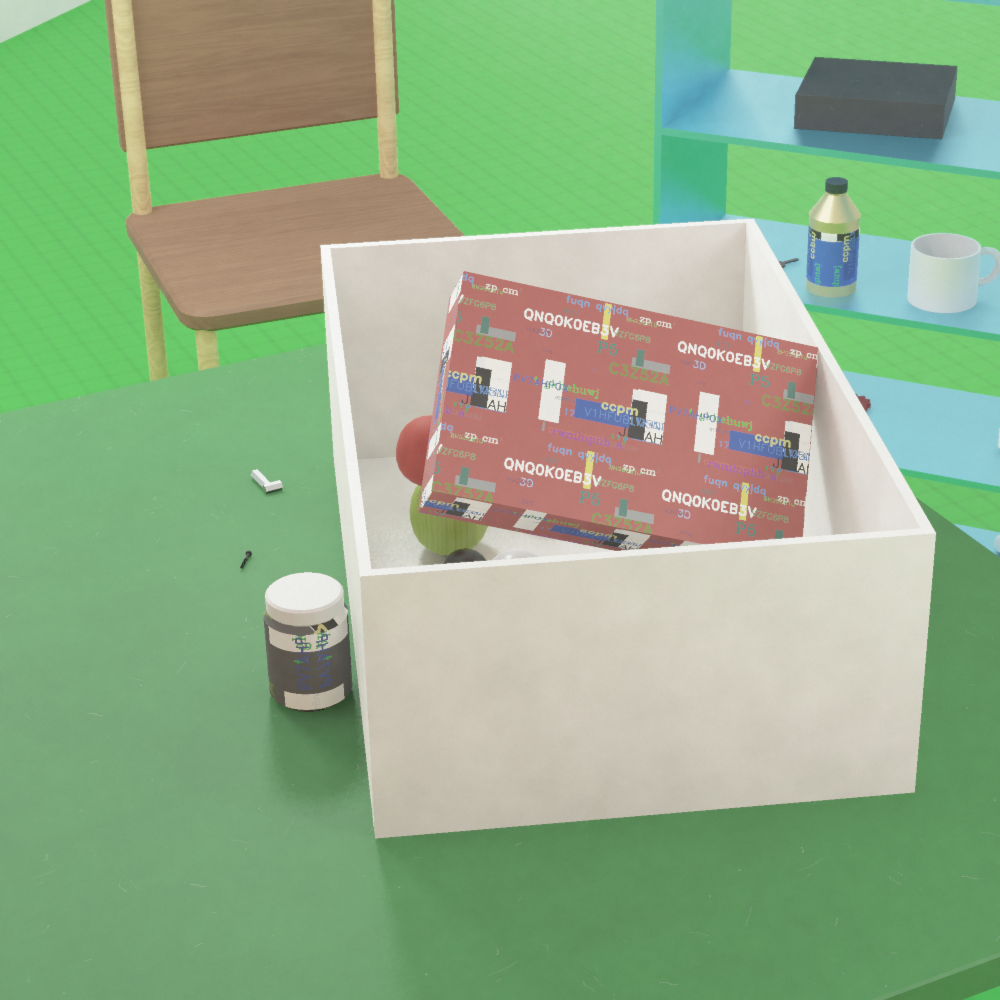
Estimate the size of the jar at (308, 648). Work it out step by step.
Actual size: about 10.9 cm
Edge pixels: (302, 573), (313, 711)
Size in pixels = sqrt((313 - 302)^2 + (711 - 573)^2) = 138 px
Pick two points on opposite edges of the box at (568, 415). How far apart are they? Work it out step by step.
Actual size: about 30.3 cm
Edge pixels: (436, 390), (808, 463)
Size in pixels = sqrt((808 - 436)^2 + (463 - 390)^2) = 379 px
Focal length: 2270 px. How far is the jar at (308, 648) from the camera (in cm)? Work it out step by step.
Distance from the camera = focal length * actual size / size in pixels = 2270 * 10.9 / 138 = 179.3 cm
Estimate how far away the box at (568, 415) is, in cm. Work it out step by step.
Distance from the camera = focal length * actual size / size in pixels = 2270 * 30.3 / 379 = 181.5 cm
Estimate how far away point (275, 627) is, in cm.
175.7
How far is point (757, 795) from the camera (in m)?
1.664
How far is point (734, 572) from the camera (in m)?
1.571
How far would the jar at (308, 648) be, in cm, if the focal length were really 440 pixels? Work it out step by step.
Distance from the camera = focal length * actual size / size in pixels = 440 * 10.9 / 138 = 34.8 cm
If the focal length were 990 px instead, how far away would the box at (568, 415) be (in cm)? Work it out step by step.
Distance from the camera = focal length * actual size / size in pixels = 990 * 30.3 / 379 = 79.1 cm
